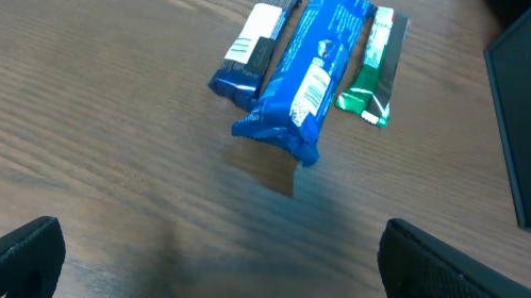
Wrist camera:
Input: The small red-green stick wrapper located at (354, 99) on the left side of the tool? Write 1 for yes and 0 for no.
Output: 0
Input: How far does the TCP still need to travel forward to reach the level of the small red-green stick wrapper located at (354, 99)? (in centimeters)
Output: 16.2 cm
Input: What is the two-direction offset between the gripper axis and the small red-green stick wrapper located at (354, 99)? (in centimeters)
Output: right: 10.0 cm, down: 2.9 cm
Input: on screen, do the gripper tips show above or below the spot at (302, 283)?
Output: above
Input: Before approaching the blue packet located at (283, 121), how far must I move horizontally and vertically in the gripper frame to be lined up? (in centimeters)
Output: right: 3.9 cm, down: 2.2 cm
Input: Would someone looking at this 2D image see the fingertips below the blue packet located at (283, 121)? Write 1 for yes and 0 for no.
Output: 1
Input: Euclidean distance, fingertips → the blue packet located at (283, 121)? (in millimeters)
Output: 123 mm
